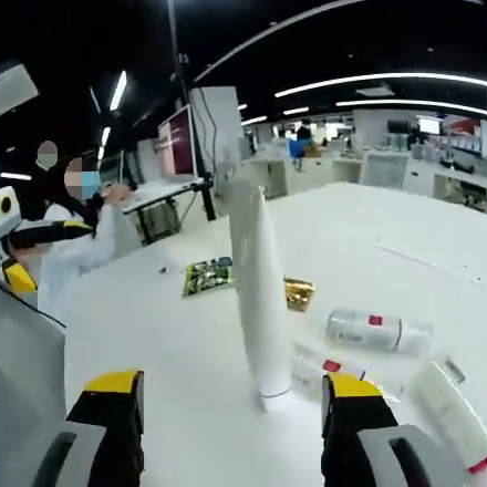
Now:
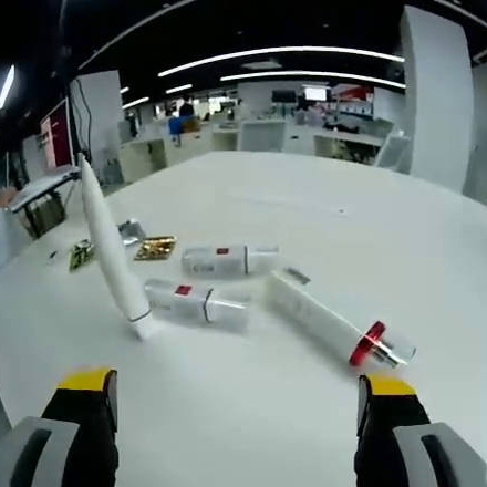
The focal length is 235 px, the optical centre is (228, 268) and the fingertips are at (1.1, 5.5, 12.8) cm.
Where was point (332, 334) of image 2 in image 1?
[468, 442]
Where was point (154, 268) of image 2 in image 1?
[291, 322]
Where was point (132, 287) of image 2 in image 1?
[281, 357]
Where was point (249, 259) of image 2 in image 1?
[403, 336]
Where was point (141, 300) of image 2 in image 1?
[284, 373]
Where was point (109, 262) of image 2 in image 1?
[262, 321]
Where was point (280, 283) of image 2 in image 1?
[438, 378]
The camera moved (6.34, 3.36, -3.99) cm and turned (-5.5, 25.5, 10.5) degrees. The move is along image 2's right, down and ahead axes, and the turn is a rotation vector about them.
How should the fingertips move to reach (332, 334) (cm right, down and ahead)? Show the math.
Same point in image 1: (468, 442)
Lens distortion: too large to triangulate
Depth by eye ~ 19.3 cm
Right of the camera ~ 9.5 cm
Down from the camera ~ 6.1 cm
Offset = (right, down, depth) - fingertips = (9.5, 6.1, 19.3) - (1.1, 5.5, 12.8) = (8.4, 0.6, 6.5) cm
Between the fingers? no
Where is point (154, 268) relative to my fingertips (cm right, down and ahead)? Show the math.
Same point in image 1: (291, 322)
Lens distortion: too large to triangulate
Depth by eye ~ 33.6 cm
Right of the camera ~ -11.0 cm
Down from the camera ~ 0.0 cm
Offset = (right, down, depth) - fingertips = (-11.0, 0.0, 33.6) - (1.1, 5.5, 12.8) = (-12.1, -5.5, 20.8) cm
Between the fingers? no
